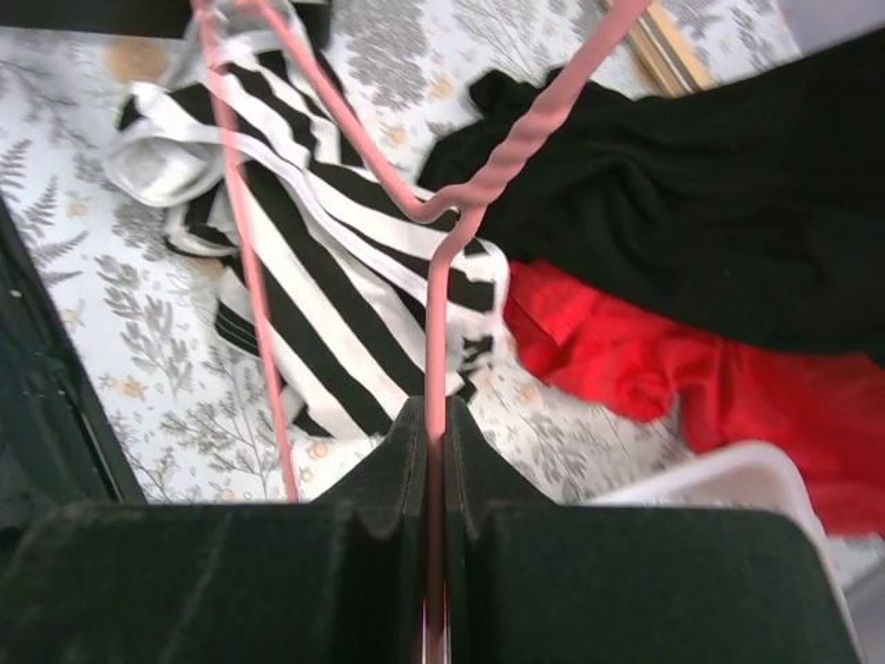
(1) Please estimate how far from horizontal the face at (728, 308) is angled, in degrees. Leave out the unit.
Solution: 62
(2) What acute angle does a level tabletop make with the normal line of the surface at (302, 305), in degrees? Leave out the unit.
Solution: 74
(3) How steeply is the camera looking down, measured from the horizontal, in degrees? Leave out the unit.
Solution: 74
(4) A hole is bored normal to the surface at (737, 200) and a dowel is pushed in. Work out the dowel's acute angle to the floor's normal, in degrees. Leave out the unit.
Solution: 49
